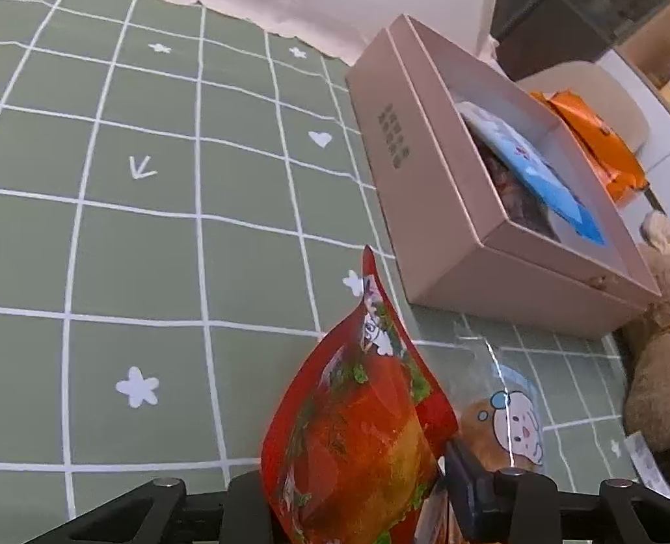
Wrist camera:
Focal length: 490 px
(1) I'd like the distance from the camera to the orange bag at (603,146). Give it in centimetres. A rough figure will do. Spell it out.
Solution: forty-three centimetres
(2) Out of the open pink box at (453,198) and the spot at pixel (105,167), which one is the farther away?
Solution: the open pink box at (453,198)
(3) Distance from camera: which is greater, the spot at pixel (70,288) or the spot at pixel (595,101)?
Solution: the spot at pixel (595,101)
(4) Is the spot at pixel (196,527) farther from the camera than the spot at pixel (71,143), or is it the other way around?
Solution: the spot at pixel (71,143)
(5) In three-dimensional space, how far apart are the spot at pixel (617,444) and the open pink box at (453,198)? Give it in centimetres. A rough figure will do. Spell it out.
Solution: twenty-one centimetres
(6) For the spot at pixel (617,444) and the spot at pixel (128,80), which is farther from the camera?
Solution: the spot at pixel (617,444)
